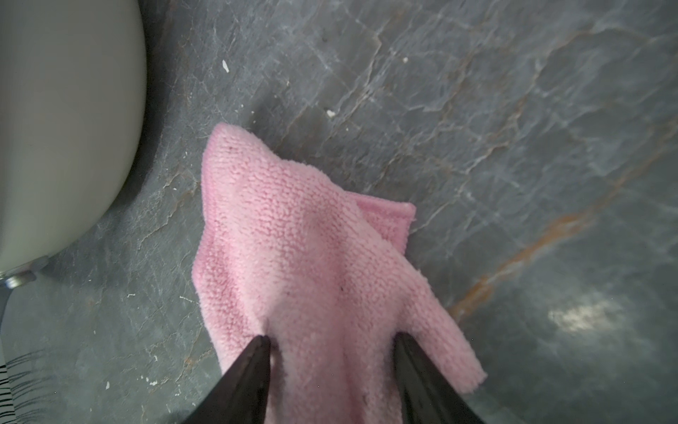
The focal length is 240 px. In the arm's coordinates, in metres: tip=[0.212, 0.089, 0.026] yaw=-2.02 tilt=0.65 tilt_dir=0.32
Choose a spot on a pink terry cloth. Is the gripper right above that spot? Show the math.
Pink terry cloth: at (304, 274)
Where the gripper would land: (334, 346)
Error right in the picture ≈ -0.010 m
Error up in the picture ≈ 0.027 m
Picture right, in the arm's axes = (cos(yaw), sin(yaw)) = (cos(-2.02), sin(-2.02)) = (-0.434, -0.901)
Picture up, in the arm's axes = (-sin(yaw), cos(yaw)) = (0.901, -0.434)
Move = error right * picture right + error up * picture up = -0.010 * (-0.434, -0.901) + 0.027 * (0.901, -0.434) = (0.029, -0.003) m
Goal = tip + move = (0.212, 0.089) + (0.029, -0.003) = (0.241, 0.086) m
Length of the move = sqrt(0.029^2 + (-0.003)^2) = 0.029 m
Lined up (within 0.02 m)? 0.029 >= 0.02, so no
